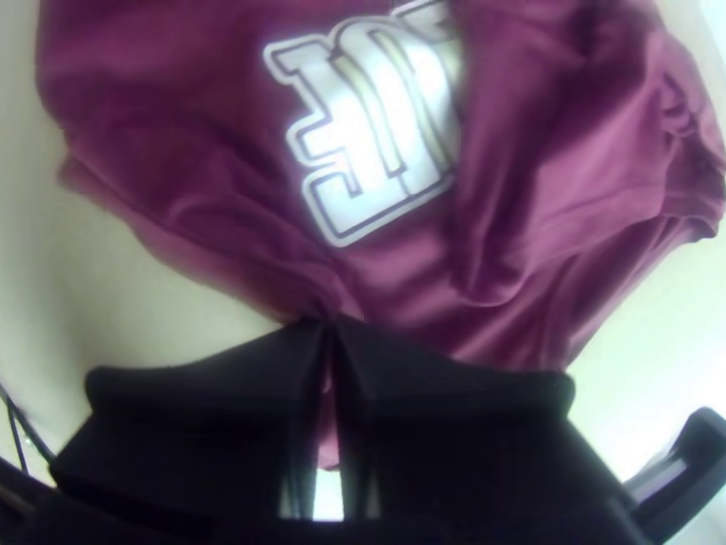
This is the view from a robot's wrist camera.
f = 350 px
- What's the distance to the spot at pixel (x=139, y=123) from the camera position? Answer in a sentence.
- The distance from the camera to the spot at pixel (x=139, y=123) is 11.3 cm.
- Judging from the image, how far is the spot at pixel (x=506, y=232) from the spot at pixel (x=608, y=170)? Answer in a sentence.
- The segment joining the spot at pixel (x=506, y=232) and the spot at pixel (x=608, y=170) has a length of 7.4 cm.
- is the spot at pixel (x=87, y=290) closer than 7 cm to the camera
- no
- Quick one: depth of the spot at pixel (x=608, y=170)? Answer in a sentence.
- The spot at pixel (x=608, y=170) has a depth from the camera of 13.8 cm.
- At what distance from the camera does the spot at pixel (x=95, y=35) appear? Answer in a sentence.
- The z-distance from the camera to the spot at pixel (x=95, y=35) is 9.5 cm.
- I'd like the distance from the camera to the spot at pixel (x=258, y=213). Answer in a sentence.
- In this image, the depth of the spot at pixel (x=258, y=213) is roughly 12.5 cm.
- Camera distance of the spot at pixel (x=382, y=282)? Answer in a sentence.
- The range from the camera to the spot at pixel (x=382, y=282) is 14.2 cm.
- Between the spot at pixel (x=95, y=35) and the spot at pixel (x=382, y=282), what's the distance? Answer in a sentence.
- The vector from the spot at pixel (x=95, y=35) to the spot at pixel (x=382, y=282) has a length of 17.8 cm.
